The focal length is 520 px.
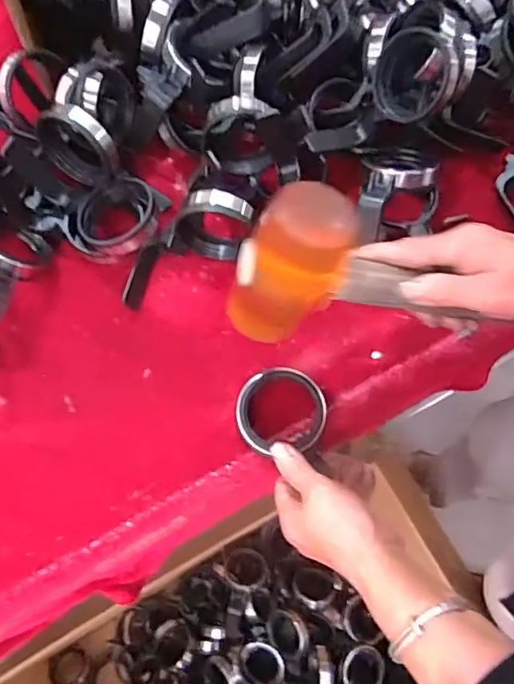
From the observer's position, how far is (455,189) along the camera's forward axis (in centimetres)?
52.3

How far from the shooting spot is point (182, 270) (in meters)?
0.484

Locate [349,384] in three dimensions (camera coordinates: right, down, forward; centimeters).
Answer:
(7.9, 3.6, 44.6)

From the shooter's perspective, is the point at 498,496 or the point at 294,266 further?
the point at 498,496

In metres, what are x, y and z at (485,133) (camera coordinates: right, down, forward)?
(0.218, -0.199, 0.498)

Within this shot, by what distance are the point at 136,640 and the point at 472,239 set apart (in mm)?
917

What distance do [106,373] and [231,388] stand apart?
11.1 cm

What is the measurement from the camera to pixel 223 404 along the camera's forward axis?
44.1 centimetres

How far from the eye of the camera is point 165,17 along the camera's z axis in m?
0.495

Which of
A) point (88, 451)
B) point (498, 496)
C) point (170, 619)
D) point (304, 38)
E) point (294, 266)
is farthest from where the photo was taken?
point (170, 619)

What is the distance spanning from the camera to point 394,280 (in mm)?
340

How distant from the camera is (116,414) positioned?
442 millimetres

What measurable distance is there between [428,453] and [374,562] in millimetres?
798

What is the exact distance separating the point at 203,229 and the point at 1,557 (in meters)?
0.319

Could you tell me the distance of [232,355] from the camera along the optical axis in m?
0.456

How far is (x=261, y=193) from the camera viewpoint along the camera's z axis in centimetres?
49.2

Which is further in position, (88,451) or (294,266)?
(88,451)

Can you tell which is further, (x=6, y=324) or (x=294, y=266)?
(x=6, y=324)

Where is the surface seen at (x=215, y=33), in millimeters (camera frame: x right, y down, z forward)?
(-39, -285, 481)

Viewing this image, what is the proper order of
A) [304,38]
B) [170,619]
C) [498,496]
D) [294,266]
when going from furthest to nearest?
[170,619] → [498,496] → [304,38] → [294,266]

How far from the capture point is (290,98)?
52.5 centimetres

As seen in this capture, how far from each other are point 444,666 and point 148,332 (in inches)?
12.92

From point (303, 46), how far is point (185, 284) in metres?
0.247
